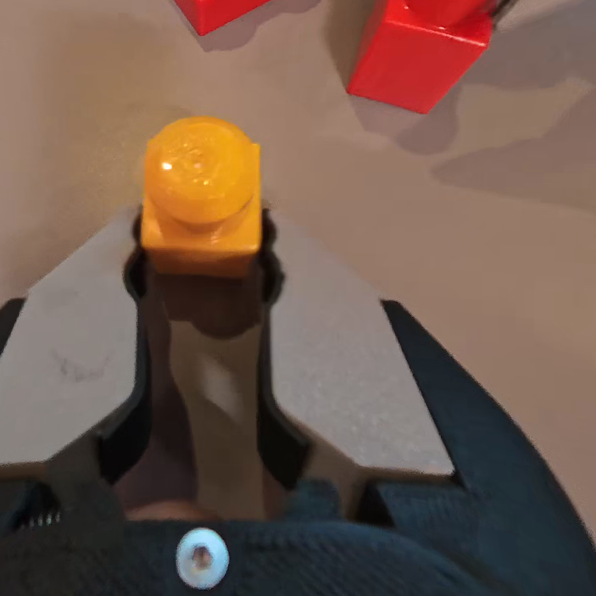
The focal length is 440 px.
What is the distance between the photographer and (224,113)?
15.7cm

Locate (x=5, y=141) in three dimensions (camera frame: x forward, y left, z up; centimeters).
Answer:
(13.8, 10.7, 5.8)

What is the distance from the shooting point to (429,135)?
0.172 meters

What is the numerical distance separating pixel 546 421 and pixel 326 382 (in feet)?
0.375

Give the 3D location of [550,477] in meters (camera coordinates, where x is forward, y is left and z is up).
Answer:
(0.074, -0.033, -0.024)

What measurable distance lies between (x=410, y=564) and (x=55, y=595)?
0.039m

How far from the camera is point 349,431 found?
0.241ft

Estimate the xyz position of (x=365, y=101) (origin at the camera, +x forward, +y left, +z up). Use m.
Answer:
(0.169, -0.023, 0.076)

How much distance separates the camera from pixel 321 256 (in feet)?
0.360

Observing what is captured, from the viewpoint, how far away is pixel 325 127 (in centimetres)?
16.4

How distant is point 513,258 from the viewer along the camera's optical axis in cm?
17.2

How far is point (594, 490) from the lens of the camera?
166mm

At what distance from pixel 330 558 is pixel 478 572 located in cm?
1.8

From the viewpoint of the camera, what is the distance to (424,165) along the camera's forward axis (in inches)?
6.71

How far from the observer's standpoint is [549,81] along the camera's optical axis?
185 mm
